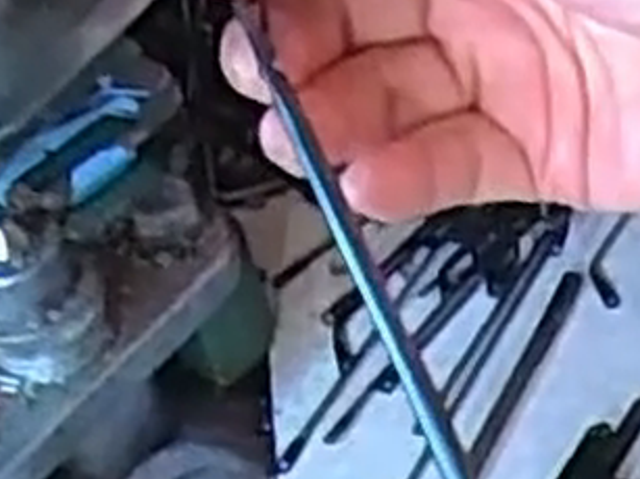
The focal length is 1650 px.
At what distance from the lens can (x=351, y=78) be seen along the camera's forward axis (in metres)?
0.30

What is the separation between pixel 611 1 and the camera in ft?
0.88

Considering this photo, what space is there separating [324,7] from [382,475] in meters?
0.09

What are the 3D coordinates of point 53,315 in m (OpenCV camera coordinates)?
(-0.044, 0.013, 0.286)

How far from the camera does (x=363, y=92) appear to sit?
0.995ft

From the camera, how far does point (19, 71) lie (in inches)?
10.29

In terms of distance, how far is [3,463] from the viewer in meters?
0.28

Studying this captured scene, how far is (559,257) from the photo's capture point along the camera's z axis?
33.3 centimetres

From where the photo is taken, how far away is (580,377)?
12.40 inches

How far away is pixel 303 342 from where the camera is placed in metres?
0.34

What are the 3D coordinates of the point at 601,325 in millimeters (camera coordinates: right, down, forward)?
(56, 17, 324)

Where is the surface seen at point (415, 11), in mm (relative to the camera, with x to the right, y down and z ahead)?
(18, -42, 309)

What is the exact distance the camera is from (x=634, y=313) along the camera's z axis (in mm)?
324
